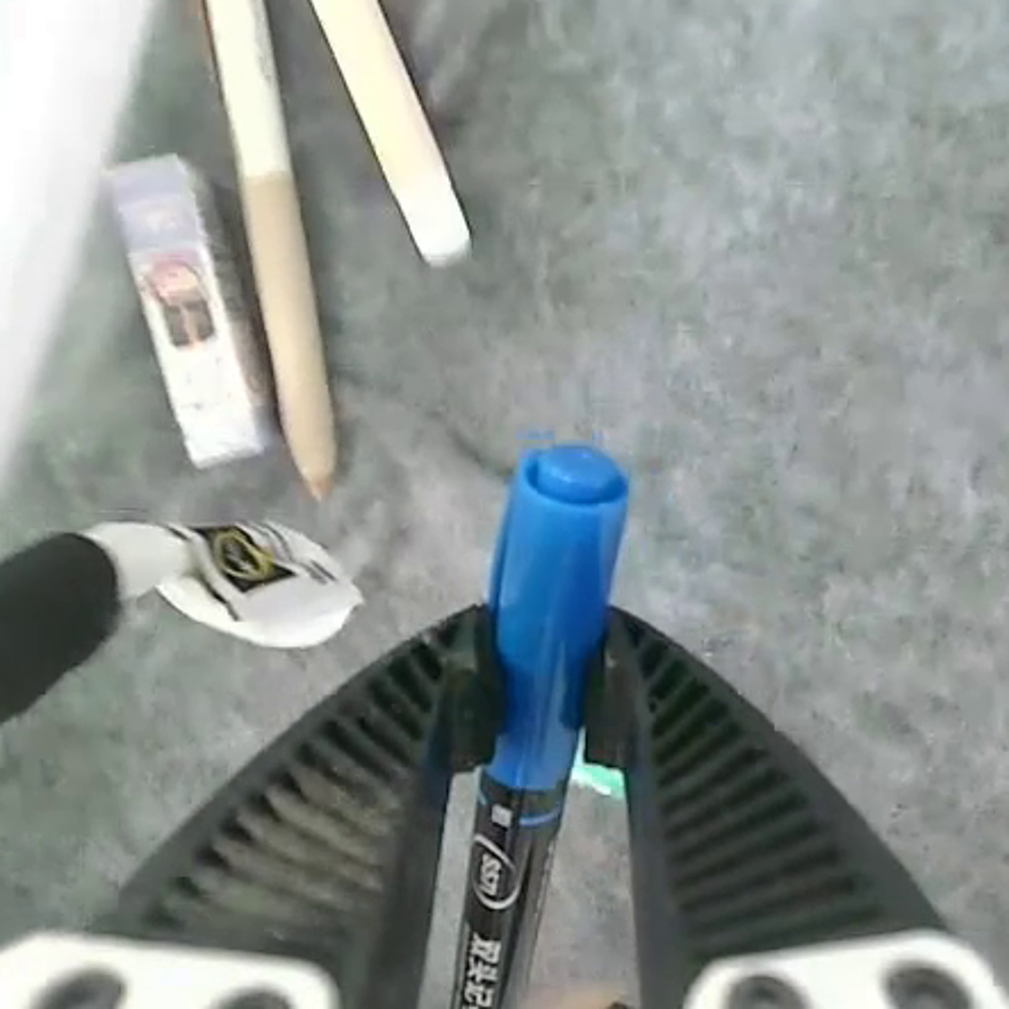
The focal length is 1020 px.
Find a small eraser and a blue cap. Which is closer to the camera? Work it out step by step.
Small eraser: pixel (187, 308), depth ≈ 21.4 cm
Blue cap: pixel (550, 556), depth ≈ 11.9 cm
Depths: 11.9 < 21.4
Closer to the camera: blue cap
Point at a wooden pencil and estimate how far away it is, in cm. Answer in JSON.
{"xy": [269, 249], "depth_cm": 21.5}
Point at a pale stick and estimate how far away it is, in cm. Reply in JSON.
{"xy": [381, 87], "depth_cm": 21.0}
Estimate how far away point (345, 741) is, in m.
0.105
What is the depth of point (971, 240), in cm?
21.3
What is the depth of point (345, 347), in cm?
22.5
